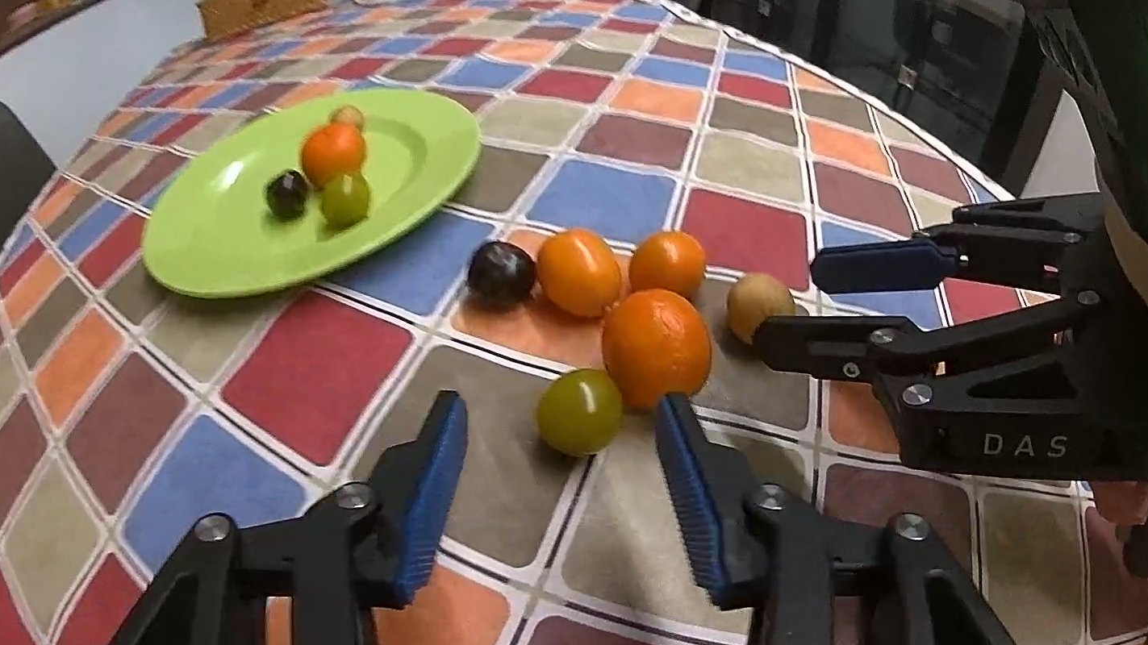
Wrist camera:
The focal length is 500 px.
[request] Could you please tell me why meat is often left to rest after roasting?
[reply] Resting lets the juices settle back into the meat, so less runs out when it is carved.
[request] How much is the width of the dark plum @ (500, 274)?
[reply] Roughly 3 cm.
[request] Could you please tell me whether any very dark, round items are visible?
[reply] Yes, there are very dark, round items in view.
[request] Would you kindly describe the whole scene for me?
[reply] A table with a colorful checked covering holds a light green plate and several round, fruit-like items in orange, green, tan and very dark colors. Some of the items are on the plate, and others are grouped together on the table. Two black grippers with blue finger pads are visible, one along the bottom edge and one on the right.
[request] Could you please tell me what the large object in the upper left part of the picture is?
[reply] A light green plate
